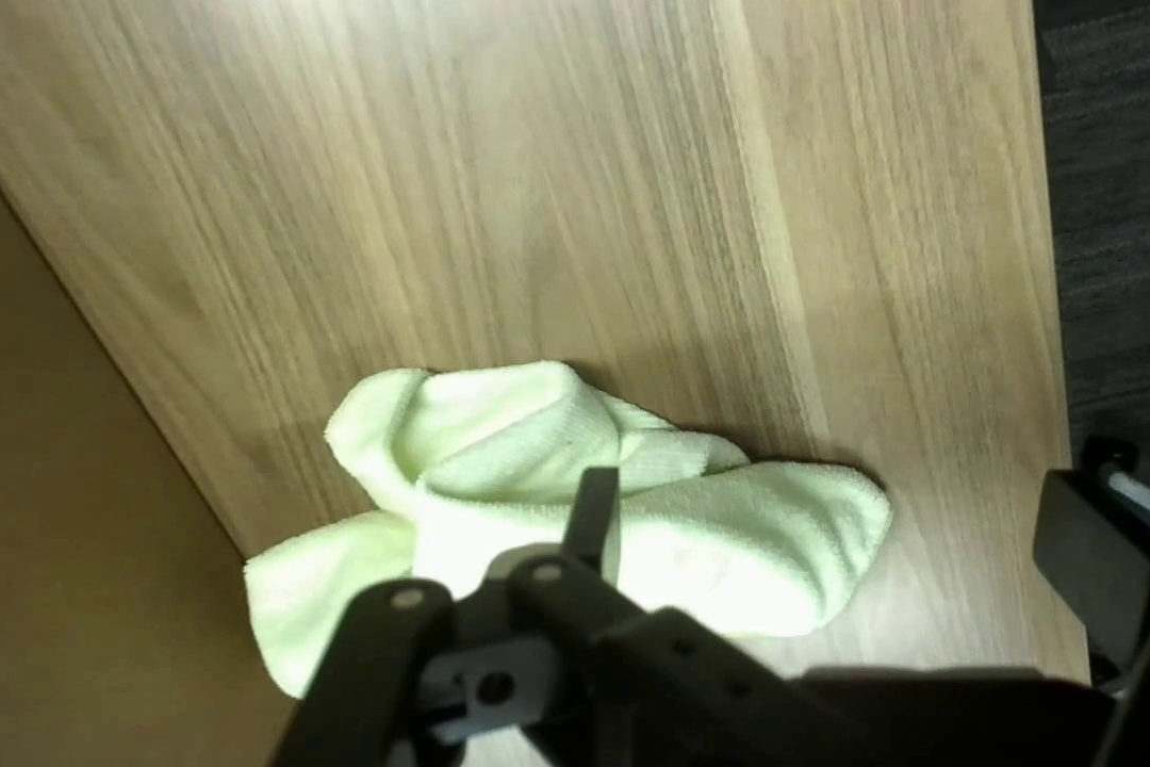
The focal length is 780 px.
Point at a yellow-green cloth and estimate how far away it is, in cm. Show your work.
Location: (724, 575)
Edge pixels: (285, 540), (855, 471)
Size in pixels = √((855 − 285)² + (540 − 471)²) = 574 px
Real size ≈ 25.3 cm
Distance = focal length × real size ÷ size in pixels = 780 × 25.3 ÷ 574 = 34.4 cm
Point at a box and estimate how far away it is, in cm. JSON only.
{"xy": [107, 511], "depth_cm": 32.2}
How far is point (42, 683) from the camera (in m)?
0.273
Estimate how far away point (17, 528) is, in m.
0.283
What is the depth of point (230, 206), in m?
0.326
